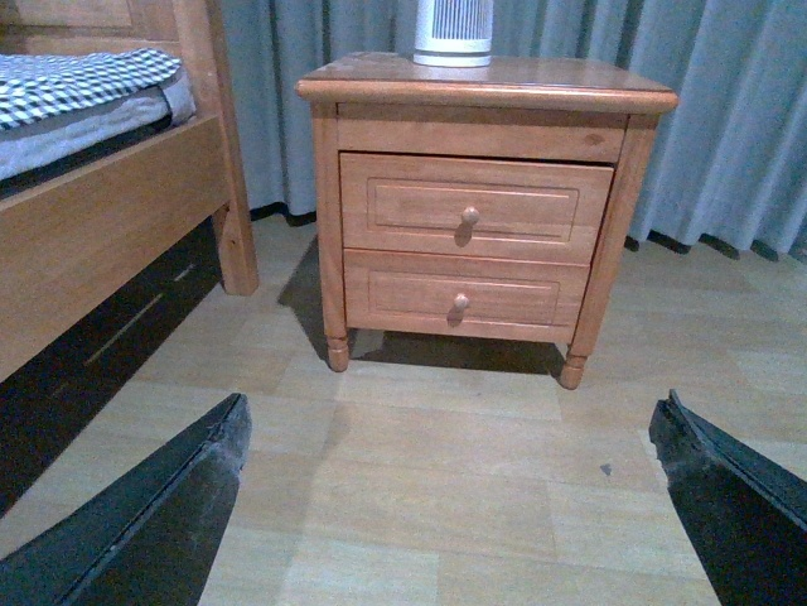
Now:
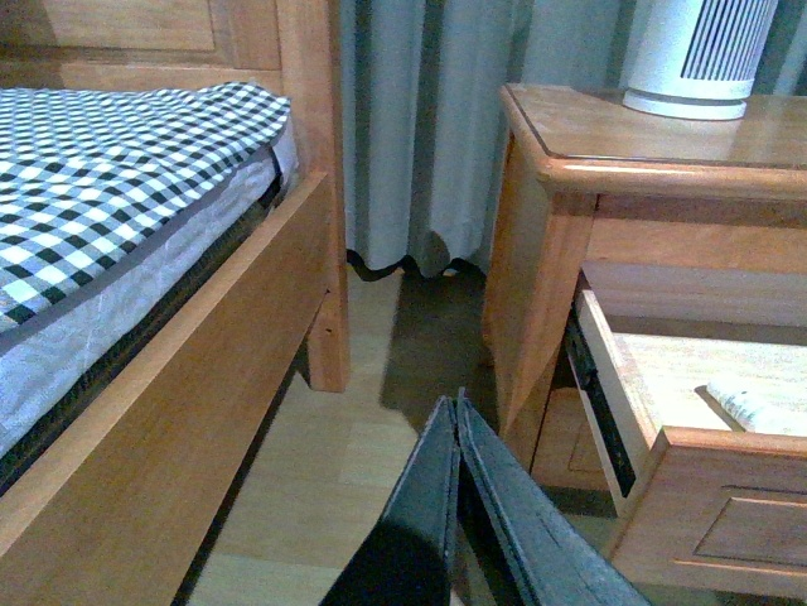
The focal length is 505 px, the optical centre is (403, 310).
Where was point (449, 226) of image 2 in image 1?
hidden
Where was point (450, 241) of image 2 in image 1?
hidden
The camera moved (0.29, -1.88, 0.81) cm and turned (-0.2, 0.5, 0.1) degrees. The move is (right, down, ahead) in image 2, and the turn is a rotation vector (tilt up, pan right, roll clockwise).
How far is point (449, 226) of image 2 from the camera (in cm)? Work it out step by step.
In image 1: hidden, so can't triangulate
Depth by eye ≈ 101.2 cm
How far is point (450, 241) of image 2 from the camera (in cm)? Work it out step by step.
In image 1: hidden, so can't triangulate
Depth by eye ≈ 102.9 cm
